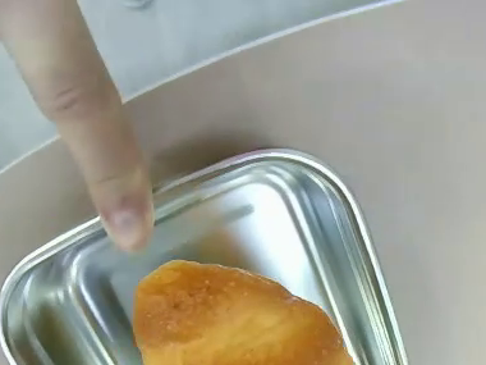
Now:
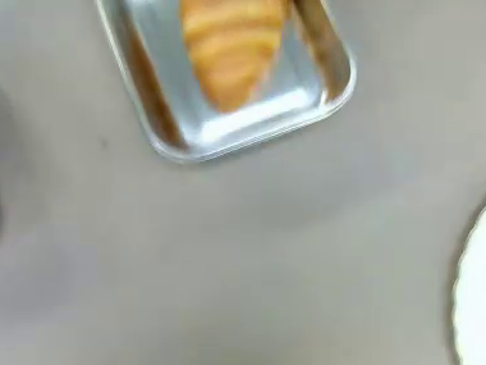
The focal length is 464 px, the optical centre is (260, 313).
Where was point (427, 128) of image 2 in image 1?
out of view
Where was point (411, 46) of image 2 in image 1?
out of view
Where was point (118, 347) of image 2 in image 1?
out of view
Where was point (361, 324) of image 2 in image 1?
out of view
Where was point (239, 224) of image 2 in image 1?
out of view
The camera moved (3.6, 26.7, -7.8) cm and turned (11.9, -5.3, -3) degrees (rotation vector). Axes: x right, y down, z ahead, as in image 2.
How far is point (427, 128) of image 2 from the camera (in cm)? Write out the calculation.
In image 1: out of view, so can't triangulate
Estimated depth ≈ 29.6 cm
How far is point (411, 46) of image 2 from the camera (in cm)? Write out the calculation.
In image 1: out of view, so can't triangulate
Estimated depth ≈ 28.5 cm
